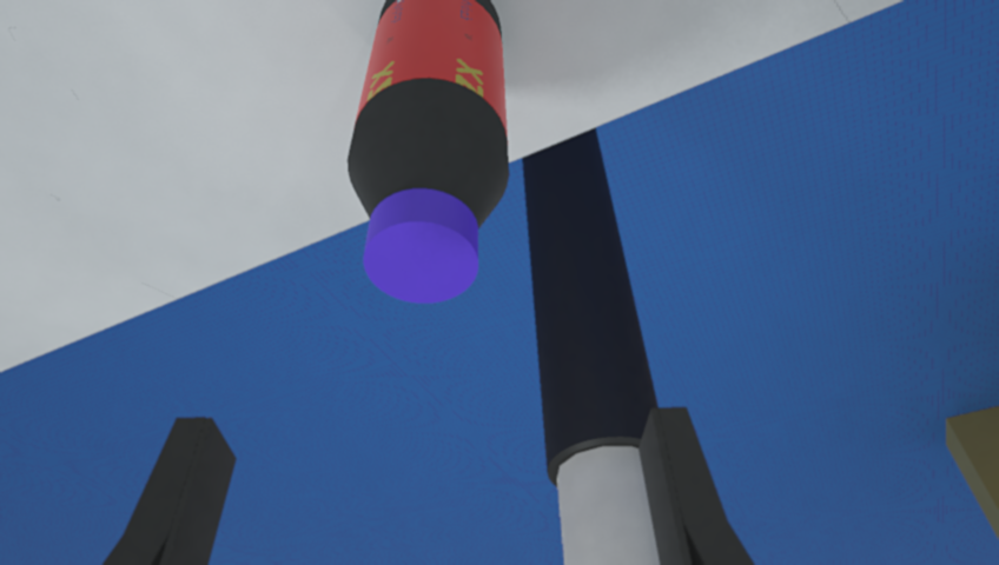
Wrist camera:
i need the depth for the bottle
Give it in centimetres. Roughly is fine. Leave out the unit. 18
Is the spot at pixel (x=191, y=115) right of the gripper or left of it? left
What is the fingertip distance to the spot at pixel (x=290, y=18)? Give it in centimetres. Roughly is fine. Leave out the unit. 20
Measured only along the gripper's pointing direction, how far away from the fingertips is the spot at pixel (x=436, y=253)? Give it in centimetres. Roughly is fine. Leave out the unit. 6
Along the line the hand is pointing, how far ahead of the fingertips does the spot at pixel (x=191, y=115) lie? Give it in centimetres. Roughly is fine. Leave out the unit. 19
